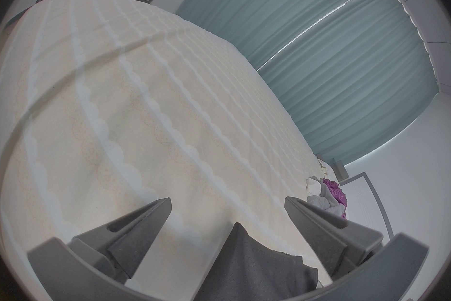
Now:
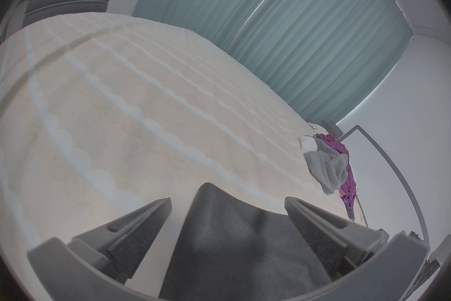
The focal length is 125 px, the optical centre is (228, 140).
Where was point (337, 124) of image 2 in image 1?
[345, 166]
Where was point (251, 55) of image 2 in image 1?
[281, 80]
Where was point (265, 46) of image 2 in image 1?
[297, 75]
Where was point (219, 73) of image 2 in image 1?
[254, 104]
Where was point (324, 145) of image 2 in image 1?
[327, 192]
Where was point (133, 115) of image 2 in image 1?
[192, 157]
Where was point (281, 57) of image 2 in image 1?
[308, 89]
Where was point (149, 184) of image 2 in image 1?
[204, 221]
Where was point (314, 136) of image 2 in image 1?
[321, 180]
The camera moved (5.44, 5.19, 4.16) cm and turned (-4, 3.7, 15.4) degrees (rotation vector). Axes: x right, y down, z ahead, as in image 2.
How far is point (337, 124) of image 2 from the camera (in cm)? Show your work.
Match in image 1: (345, 166)
Lens distortion: too large to triangulate
Depth ≈ 135.7 cm
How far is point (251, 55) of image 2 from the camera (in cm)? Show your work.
Match in image 1: (281, 80)
Lens distortion: too large to triangulate
Depth ≈ 120.1 cm
